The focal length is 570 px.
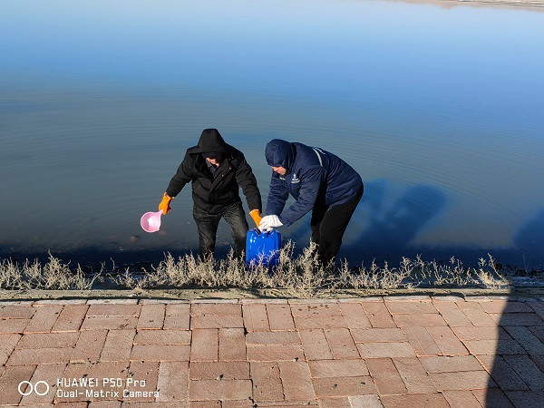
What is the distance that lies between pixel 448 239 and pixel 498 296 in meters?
3.14

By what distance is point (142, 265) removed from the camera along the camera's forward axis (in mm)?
7293

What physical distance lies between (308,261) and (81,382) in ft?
8.94

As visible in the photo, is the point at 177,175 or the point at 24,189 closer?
the point at 177,175

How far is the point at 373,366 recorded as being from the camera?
14.3 ft

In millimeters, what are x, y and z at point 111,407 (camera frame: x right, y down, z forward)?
(-1082, 1369, 3844)

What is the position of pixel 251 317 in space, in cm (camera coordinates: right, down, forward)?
(-18, 98, 491)

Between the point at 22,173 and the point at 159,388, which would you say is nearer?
the point at 159,388

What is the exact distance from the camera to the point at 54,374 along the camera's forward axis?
13.4 ft

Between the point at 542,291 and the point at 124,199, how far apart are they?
618cm

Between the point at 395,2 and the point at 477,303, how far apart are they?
37923 millimetres

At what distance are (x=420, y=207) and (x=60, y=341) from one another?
657cm

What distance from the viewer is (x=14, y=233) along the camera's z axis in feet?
26.1

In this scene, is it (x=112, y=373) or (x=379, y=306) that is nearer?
(x=112, y=373)

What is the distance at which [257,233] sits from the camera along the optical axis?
5996 mm

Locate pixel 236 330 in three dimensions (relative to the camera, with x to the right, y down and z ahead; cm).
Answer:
(-30, 104, 471)

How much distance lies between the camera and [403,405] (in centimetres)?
399

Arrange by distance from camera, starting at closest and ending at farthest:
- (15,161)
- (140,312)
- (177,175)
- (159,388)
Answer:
(159,388)
(140,312)
(177,175)
(15,161)

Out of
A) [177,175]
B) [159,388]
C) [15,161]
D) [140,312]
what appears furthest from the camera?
[15,161]

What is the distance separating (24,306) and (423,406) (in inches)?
132

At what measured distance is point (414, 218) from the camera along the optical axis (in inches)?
360

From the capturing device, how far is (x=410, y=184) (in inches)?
407

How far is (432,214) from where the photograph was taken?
364 inches
